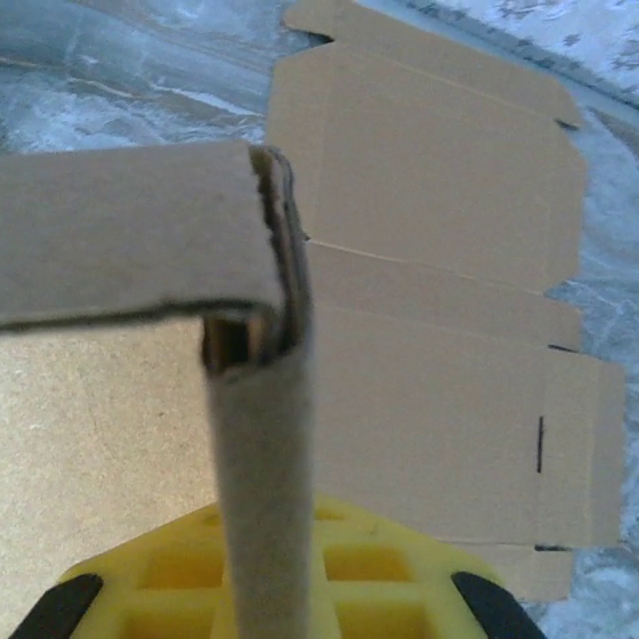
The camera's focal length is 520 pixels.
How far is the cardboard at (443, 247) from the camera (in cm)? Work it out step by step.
True size ≈ 38.3 cm
Edges: (411, 27), (489, 560)
Size in the image = √((489 − 411)² + (560 − 27)²) = 539 px
Depth = focal length × true size / size in the image = 520 × 38.3 / 539 = 36.9 cm
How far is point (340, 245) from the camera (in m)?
0.342
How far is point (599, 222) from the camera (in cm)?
41.8
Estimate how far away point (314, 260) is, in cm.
33.4
